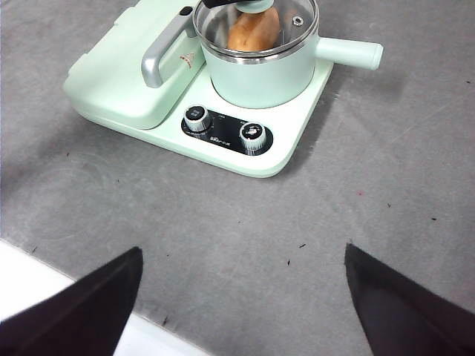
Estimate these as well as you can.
Q: How far across, left or right, is the orange-brown potato @ <252, 29> from the jaws? Roughly is fine.
A: 11 mm right
Q: Tell me which way, left or right, the TCP should go for the steamer @ <260, 74>.
A: right
Q: In the wrist cam view, is the steamer @ <260, 74> up or down from where the gripper points, and by how much? Roughly is fine.
A: 41 mm up
Q: In the direction the gripper is pointing, how far off is the orange-brown potato @ <252, 29>? Roughly is fine.
A: ~362 mm
Q: How far must the jaws travel forward to reach the level of the steamer @ <260, 74>? Roughly is fine.
A: ~325 mm
